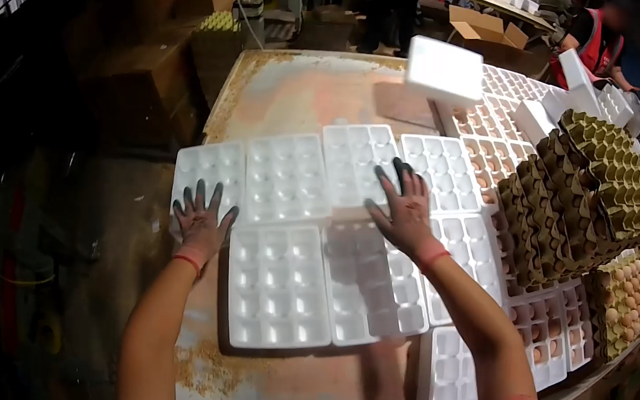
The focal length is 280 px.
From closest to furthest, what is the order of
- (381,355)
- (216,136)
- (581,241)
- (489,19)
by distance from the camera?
1. (581,241)
2. (381,355)
3. (216,136)
4. (489,19)

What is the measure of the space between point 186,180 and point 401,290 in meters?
0.555

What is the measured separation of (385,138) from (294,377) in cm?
61.4

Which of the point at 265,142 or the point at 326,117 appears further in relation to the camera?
the point at 326,117

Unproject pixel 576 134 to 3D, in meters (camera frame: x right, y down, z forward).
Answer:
(0.485, -0.110, 0.343)

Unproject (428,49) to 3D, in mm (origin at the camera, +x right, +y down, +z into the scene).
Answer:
(320, -450, 695)

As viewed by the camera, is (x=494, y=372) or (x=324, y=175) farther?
(x=324, y=175)

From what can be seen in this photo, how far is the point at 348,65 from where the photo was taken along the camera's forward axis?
989 millimetres

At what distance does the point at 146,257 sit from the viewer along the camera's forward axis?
1.247 m

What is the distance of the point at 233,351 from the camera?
484mm

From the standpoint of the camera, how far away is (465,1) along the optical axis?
303.1cm

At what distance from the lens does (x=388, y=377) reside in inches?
18.22

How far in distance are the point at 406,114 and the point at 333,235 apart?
53.2 cm

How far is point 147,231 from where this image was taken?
1395 mm

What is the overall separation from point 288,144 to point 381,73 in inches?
21.62

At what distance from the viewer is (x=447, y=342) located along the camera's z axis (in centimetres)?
48.4

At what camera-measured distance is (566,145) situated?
372mm

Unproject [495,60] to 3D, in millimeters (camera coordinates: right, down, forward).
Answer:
(1391, -1094, 1667)

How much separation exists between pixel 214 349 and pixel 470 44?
85.50 inches

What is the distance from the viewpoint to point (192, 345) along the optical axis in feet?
1.579

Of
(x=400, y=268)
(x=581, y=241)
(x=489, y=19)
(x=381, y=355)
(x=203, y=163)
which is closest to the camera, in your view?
(x=581, y=241)

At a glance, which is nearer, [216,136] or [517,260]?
[517,260]

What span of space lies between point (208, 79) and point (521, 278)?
1.619 m
